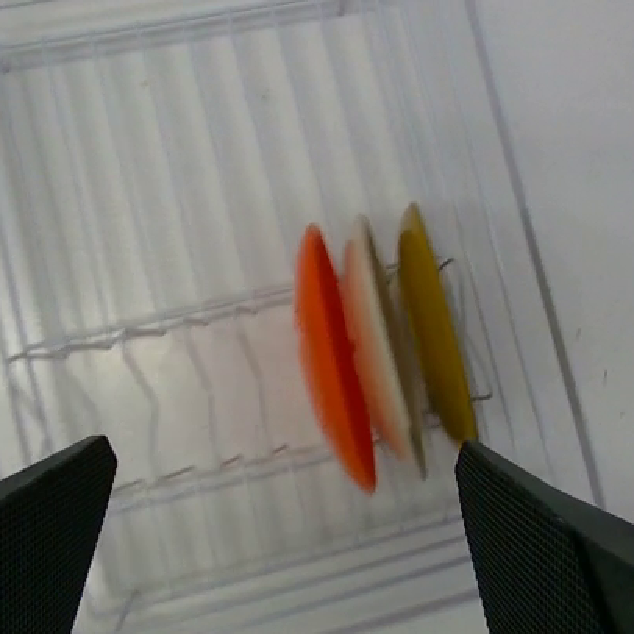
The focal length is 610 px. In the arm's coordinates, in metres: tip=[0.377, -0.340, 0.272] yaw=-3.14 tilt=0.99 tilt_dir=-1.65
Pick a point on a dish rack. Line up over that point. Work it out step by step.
Dish rack: pixel (111, 167)
Spot straight below the gripper: (252, 444)
Offset right in the picture ≈ -0.097 m
Offset up in the picture ≈ 0.181 m
Picture right, in the arm's axes = (cos(yaw), sin(yaw)) = (cos(-3.14), sin(-3.14)) = (-1.000, -0.002)
Picture up, in the arm's axes = (-sin(yaw), cos(yaw)) = (0.002, -1.000)
Move = offset right × picture right + offset up × picture up = -0.097 × (-1.000, -0.002) + 0.181 × (0.002, -1.000) = (0.097, -0.181) m
New position = tip + move = (0.377, -0.340) + (0.097, -0.181) = (0.474, -0.521) m
Distance to move = √(0.097² + (-0.181)²) = 0.205 m
Already lined up (within 0.02 m)? 0.205 ≥ 0.02, so no
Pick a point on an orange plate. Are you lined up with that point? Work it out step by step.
Orange plate: pixel (327, 350)
Spot straight below the gripper: (252, 444)
Offset right in the picture ≈ 0.028 m
Offset up in the picture ≈ 0.042 m
Picture right, in the arm's axes = (cos(yaw), sin(yaw)) = (cos(-3.14), sin(-3.14)) = (-1.000, -0.002)
Picture up, in the arm's axes = (-sin(yaw), cos(yaw)) = (0.002, -1.000)
Move = offset right × picture right + offset up × picture up = 0.028 × (-1.000, -0.002) + 0.042 × (0.002, -1.000) = (-0.028, -0.042) m
New position = tip + move = (0.377, -0.340) + (-0.028, -0.042) = (0.349, -0.382) m
Distance to move = √((-0.028)² + (-0.042)²) = 0.050 m
Lined up (within 0.02 m)? 0.050 ≥ 0.02, so no
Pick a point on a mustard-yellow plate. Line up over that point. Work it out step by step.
Mustard-yellow plate: pixel (427, 311)
Spot straight below the gripper: (252, 444)
Offset right in the picture ≈ 0.074 m
Offset up in the picture ≈ 0.061 m
Picture right, in the arm's axes = (cos(yaw), sin(yaw)) = (cos(-3.14), sin(-3.14)) = (-1.000, -0.002)
Picture up, in the arm's axes = (-sin(yaw), cos(yaw)) = (0.002, -1.000)
Move = offset right × picture right + offset up × picture up = 0.074 × (-1.000, -0.002) + 0.061 × (0.002, -1.000) = (-0.074, -0.061) m
New position = tip + move = (0.377, -0.340) + (-0.074, -0.061) = (0.303, -0.401) m
Distance to move = √((-0.074)² + (-0.061)²) = 0.096 m
Already lined up (within 0.02 m)? 0.096 ≥ 0.02, so no
